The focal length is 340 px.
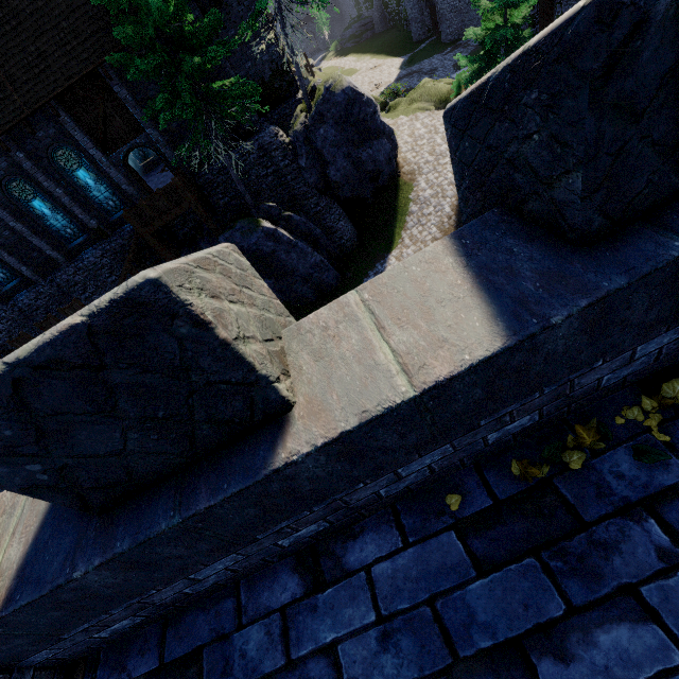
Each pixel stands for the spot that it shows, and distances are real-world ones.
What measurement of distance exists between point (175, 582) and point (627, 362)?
3.07m

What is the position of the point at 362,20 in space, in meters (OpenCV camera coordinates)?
(4.17, -58.28, 62.06)

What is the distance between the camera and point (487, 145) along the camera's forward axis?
193cm

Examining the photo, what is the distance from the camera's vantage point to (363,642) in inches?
76.0

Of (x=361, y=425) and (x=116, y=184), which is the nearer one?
(x=361, y=425)

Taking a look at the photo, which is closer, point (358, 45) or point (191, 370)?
point (191, 370)

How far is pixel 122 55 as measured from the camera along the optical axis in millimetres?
12758

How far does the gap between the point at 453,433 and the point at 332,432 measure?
2.39 feet

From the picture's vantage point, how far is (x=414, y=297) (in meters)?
1.96

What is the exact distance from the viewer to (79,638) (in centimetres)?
231

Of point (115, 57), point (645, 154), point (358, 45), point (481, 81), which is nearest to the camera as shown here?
point (645, 154)

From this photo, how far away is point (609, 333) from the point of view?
1.68m

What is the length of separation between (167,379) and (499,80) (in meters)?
2.03

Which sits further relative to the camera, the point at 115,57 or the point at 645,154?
the point at 115,57

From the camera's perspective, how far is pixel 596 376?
6.43ft

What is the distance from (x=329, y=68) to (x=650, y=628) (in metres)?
74.8

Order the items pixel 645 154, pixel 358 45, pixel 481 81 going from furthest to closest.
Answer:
pixel 358 45 → pixel 481 81 → pixel 645 154

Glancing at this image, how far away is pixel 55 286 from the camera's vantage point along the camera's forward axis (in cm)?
2058

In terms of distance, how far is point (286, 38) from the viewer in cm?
1477

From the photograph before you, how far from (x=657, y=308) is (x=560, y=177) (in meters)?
0.80

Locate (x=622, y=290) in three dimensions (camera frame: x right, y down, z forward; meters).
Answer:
(1.23, -0.21, 1.48)

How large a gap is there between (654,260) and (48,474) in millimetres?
2934

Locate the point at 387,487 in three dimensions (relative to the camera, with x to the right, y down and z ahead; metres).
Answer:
(0.30, 0.93, 2.14)
